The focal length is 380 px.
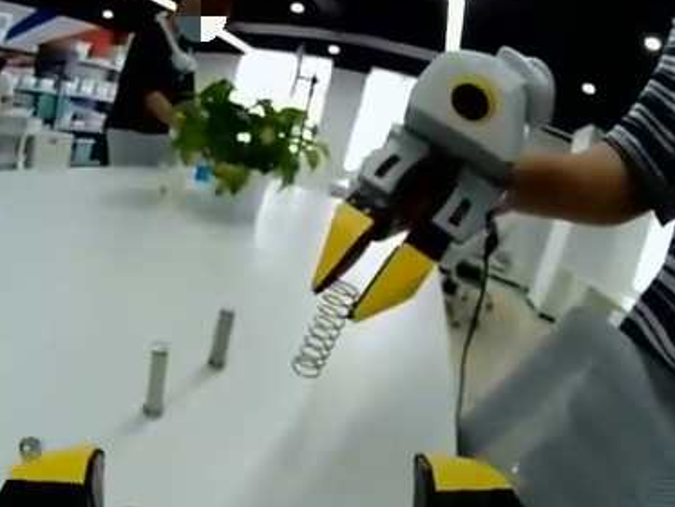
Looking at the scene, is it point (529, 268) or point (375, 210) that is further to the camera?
point (529, 268)

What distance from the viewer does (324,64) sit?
504.2cm

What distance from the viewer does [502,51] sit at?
0.705ft

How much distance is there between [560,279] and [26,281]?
186.33 inches

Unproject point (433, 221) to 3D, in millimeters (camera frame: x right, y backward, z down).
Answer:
(52, -204, -17)

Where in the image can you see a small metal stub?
(29, 449)

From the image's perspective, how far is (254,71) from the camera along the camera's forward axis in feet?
16.786

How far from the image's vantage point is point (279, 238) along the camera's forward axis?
83.7 cm

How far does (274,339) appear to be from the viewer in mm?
397

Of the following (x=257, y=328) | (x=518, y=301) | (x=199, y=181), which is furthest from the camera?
(x=518, y=301)

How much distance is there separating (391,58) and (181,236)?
16.586ft

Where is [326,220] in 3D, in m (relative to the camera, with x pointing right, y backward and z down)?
(-0.034, -1.236, -0.108)

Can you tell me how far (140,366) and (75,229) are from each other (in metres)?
0.389

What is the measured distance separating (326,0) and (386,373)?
14.762ft

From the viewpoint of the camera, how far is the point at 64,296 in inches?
12.99

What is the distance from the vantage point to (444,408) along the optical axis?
36.2 centimetres

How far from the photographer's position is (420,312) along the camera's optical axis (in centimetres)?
63.0

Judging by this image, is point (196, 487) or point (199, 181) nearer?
point (196, 487)
